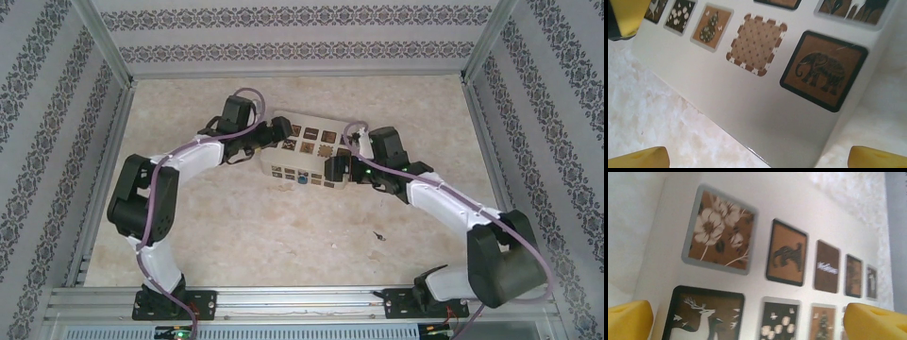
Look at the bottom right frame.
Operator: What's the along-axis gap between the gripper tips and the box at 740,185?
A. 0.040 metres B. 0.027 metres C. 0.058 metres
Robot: A. 0.040 metres
